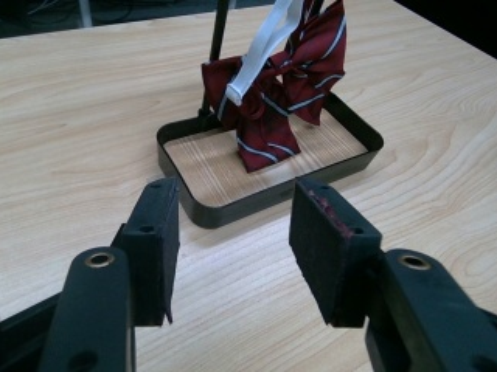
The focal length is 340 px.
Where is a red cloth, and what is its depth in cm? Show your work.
Pixel: (306, 65)
Edge pixels: (224, 125), (343, 50)
Size in pixels = √((343 - 224)² + (125 - 50)²) = 141 px
Actual size ≈ 11.9 cm
Distance from the camera = focal length × actual size / size in pixels = 340 × 11.9 / 141 = 28.7 cm
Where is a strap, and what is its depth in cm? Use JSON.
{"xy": [260, 48], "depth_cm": 21.9}
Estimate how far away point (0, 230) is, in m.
0.247
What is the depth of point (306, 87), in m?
0.308
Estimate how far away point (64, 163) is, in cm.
29.3
